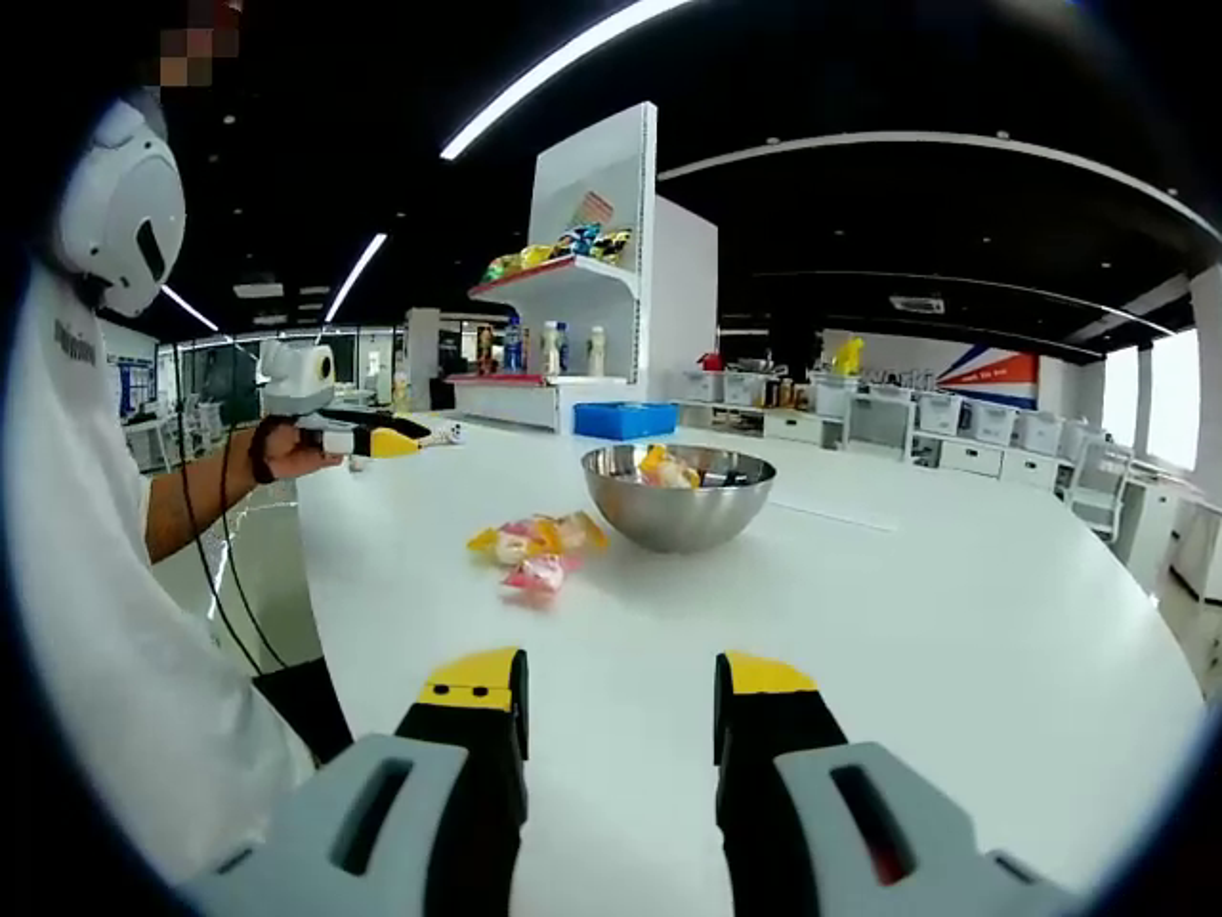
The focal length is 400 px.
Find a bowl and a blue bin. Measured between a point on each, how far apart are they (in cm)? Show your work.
Bowl: pixel (669, 520), depth ≈ 33.6 cm
Blue bin: pixel (613, 419), depth ≈ 108.2 cm
Difference across the image ≈ 17.7 cm
Depth difference = 108.2 - 33.6 = 74.6 cm
Total distance = √(difference across the image² + depth difference²) = √(17.7² + 74.6²) = 76.7 cm
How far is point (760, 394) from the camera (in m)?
2.63
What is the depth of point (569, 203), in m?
1.47
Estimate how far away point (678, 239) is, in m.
3.14
